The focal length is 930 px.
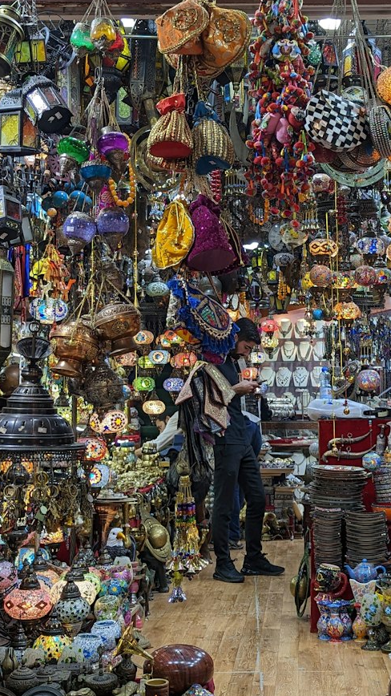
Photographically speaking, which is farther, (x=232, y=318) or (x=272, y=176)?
(x=232, y=318)

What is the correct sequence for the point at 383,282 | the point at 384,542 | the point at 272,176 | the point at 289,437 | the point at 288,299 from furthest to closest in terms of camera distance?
the point at 289,437
the point at 288,299
the point at 383,282
the point at 384,542
the point at 272,176

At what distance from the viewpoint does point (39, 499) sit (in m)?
3.06

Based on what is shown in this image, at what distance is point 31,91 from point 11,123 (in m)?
0.15

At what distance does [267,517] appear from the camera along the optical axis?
896cm

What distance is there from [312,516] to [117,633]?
1933 millimetres

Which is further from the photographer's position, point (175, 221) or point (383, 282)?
point (383, 282)

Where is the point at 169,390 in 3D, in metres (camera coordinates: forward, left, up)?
(5.75, 0.16, -0.26)

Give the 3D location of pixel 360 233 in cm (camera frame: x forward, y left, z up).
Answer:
(625, -113, 78)

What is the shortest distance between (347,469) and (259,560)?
1870 millimetres

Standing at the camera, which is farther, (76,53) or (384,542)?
(384,542)

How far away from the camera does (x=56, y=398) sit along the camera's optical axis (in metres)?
5.14

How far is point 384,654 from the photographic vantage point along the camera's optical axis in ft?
15.2

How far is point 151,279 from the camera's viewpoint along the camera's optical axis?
6.67m

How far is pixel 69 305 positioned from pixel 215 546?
115 inches

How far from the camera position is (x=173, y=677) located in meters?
3.42

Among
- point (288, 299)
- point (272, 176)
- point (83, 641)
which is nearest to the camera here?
point (272, 176)

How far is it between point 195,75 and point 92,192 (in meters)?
0.80

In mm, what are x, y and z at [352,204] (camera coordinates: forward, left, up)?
(5605, -963, 885)

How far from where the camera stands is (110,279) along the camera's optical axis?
3.75 m

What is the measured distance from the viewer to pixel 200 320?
4.19 metres

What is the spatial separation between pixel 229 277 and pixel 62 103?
151 centimetres

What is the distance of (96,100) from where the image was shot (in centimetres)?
334
